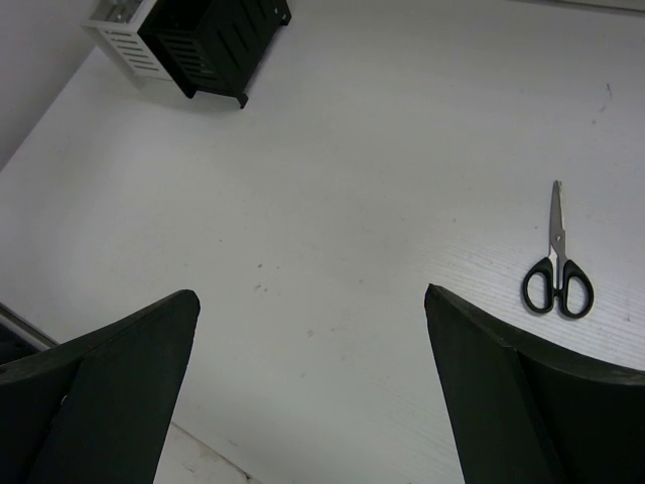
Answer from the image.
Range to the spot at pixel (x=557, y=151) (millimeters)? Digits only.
463
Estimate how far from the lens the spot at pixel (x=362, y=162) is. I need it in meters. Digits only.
0.517
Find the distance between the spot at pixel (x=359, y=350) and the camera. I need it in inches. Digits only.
17.1
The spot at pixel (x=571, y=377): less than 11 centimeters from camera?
yep
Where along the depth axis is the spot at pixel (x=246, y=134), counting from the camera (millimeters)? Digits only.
579
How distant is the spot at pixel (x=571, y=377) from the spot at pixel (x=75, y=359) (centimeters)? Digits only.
9.4
